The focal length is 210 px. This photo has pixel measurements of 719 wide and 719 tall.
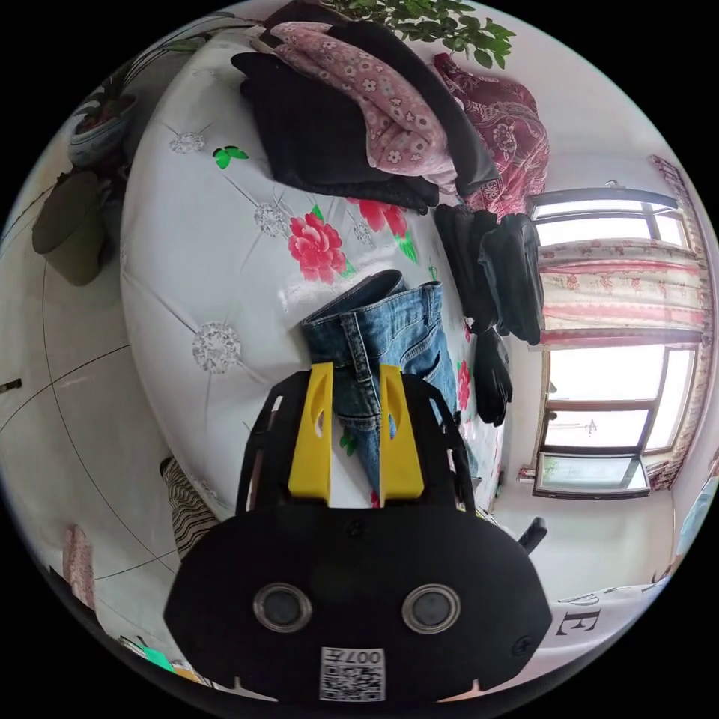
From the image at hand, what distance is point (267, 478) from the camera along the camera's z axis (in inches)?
2.46

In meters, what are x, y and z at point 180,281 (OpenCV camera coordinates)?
(-0.129, -0.060, 0.110)

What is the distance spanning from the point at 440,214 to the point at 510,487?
114.13 inches

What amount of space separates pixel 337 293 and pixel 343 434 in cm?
15.5

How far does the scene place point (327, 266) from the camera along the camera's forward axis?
0.213 m

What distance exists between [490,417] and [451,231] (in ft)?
2.208

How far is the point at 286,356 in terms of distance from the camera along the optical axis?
0.177 meters

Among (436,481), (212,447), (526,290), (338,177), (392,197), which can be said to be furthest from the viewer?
(526,290)

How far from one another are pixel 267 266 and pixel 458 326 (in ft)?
1.750

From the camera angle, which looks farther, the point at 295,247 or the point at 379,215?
the point at 379,215

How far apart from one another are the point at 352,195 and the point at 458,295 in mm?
466

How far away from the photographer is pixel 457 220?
1.485 ft

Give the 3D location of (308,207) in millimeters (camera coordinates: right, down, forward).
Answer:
(-58, -174, 191)

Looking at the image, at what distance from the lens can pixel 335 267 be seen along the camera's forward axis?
0.726ft

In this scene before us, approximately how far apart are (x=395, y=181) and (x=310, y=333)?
10.59 inches

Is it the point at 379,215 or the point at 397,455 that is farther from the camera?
the point at 379,215

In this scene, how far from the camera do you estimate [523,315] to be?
0.503 metres

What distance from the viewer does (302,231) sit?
186mm

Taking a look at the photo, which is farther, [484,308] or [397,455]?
[484,308]

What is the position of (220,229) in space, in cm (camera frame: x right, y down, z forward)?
(-11.3, -10.9, 12.5)

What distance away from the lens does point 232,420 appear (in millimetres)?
141

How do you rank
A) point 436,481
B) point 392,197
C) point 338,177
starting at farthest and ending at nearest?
point 392,197
point 338,177
point 436,481

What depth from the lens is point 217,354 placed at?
133 millimetres
